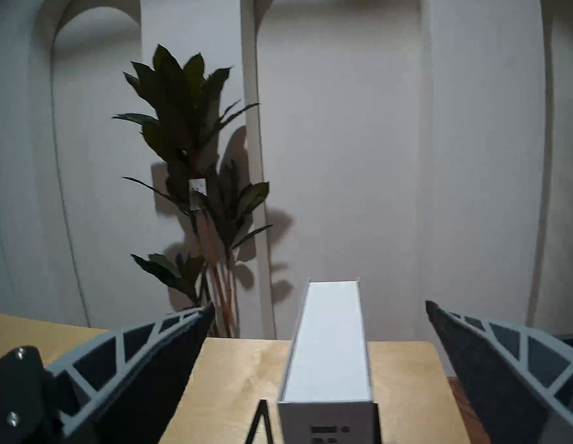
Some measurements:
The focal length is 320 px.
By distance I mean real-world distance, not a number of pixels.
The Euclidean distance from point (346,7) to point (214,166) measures 0.97m.
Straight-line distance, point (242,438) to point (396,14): 1.66m.
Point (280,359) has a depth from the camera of 0.57m.
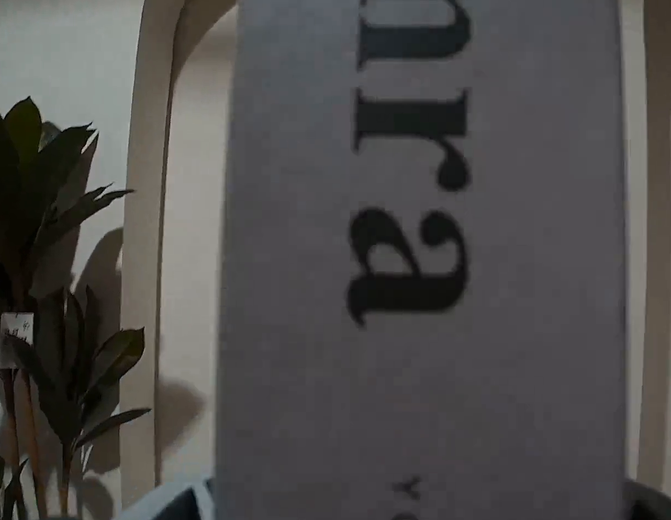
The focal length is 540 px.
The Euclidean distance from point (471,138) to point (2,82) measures 1.77m.
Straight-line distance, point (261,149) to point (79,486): 1.59m.
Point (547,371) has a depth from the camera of 0.06m.
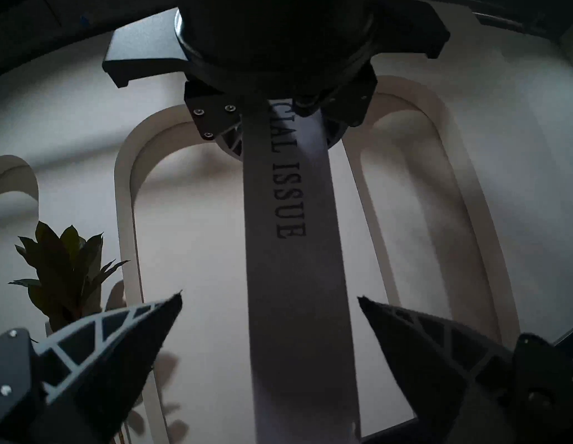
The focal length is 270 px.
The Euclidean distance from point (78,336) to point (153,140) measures 1.86m.
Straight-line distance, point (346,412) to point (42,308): 1.41m.
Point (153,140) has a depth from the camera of 1.66m.
